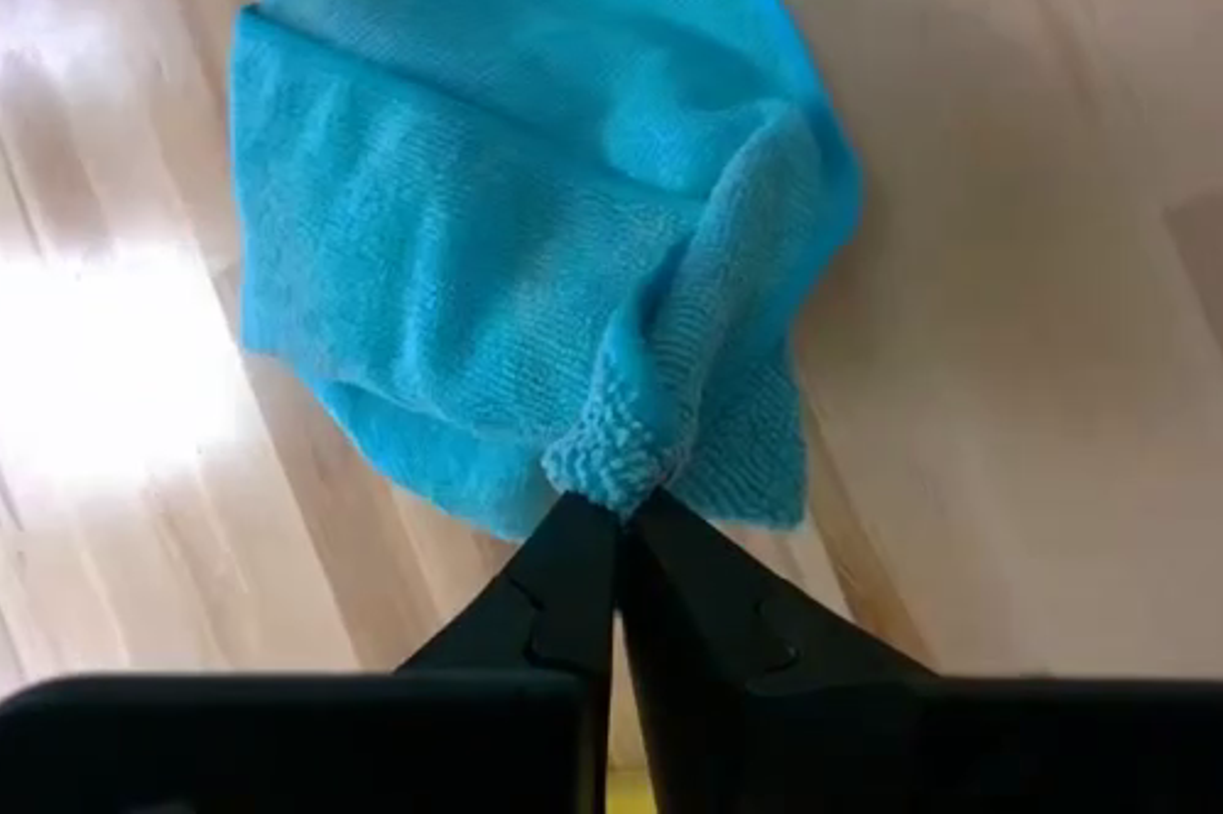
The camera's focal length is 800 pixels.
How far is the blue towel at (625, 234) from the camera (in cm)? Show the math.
Real size ≈ 15.4 cm
Edge pixels: (246, 234), (849, 234)
Size in the image = 849 - 246 = 603 px
Distance from the camera = focal length * real size / size in the image = 800 * 15.4 / 603 = 20.4 cm
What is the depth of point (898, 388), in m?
0.200
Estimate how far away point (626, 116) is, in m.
0.191
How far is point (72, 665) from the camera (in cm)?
37.8
